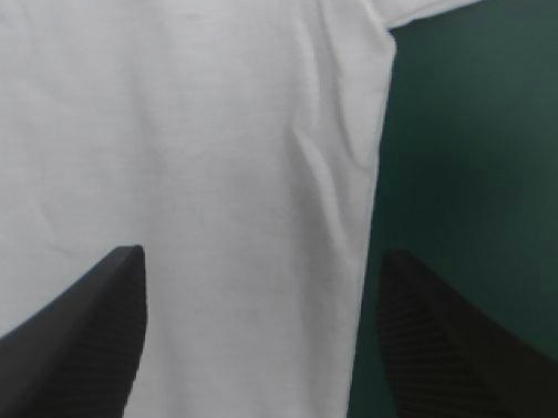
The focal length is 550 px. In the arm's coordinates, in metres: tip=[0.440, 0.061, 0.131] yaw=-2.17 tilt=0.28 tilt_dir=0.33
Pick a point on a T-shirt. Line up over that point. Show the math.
T-shirt: pixel (154, 75)
Spot straight below the gripper: (295, 218)
Offset right in the image ≈ -0.046 m
Offset up in the image ≈ 0.042 m
Image right, in the arm's axes = (cos(yaw), sin(yaw)) = (cos(-2.17), sin(-2.17)) = (-0.564, -0.826)
Image up, in the arm's axes = (-sin(yaw), cos(yaw)) = (0.826, -0.564)
Move = offset right × image right + offset up × image up = -0.046 × (-0.564, -0.826) + 0.042 × (0.826, -0.564) = (0.061, 0.014) m
Goal = tip + move = (0.440, 0.061) + (0.061, 0.014) = (0.501, 0.075) m
Length of the move = √(0.061² + 0.014²) = 0.063 m
Lined up already (within 0.02 m)? 0.063 ≥ 0.02, so no
